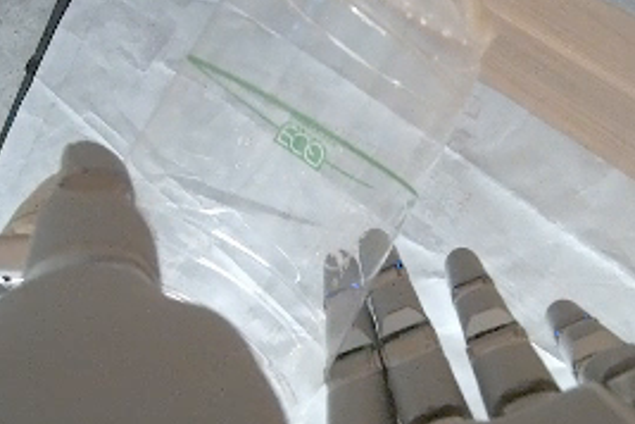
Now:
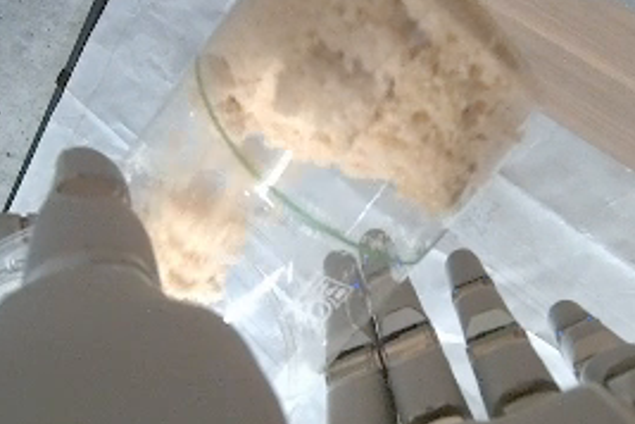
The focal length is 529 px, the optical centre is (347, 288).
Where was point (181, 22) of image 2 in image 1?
[152, 8]
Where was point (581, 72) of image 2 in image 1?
[548, 59]
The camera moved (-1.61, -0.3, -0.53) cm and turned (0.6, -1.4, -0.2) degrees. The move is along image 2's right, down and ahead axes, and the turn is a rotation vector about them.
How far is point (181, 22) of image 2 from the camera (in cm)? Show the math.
Same point in image 1: (152, 8)
Lens distortion: small, but non-square pixels can throw off triangulation
Estimated depth ≈ 76.1 cm
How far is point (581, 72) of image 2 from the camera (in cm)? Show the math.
Same point in image 1: (548, 59)
Lens distortion: small, but non-square pixels can throw off triangulation
Estimated depth ≈ 40.5 cm
